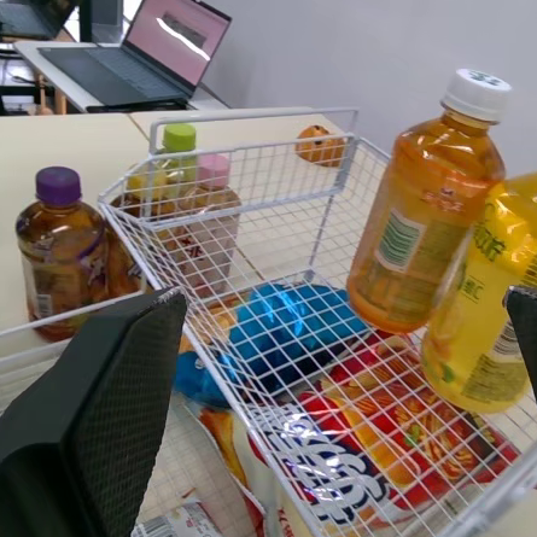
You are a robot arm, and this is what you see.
If this picture were projected onto a translucent screen, which side would the cap at pixel x=476, y=93 be on for someone watching from behind it: right or left? -> left
For a person standing opposite the camera and facing it, which side of the cap at pixel x=476, y=93 is the laptop on from their point of view, right or left? -> right
Which way should the laptop slide to reach the farther side edge of the photo, left or right? -> right
Suppose scene points in front of the lens get negative z values. Which object's z is the maximum of the two, the cap at pixel x=476, y=93 or the laptop? -> the cap
If depth is the z coordinate along the optical axis, pointing away from the lens, is the depth of the laptop higher than that of the cap at pixel x=476, y=93? -> yes
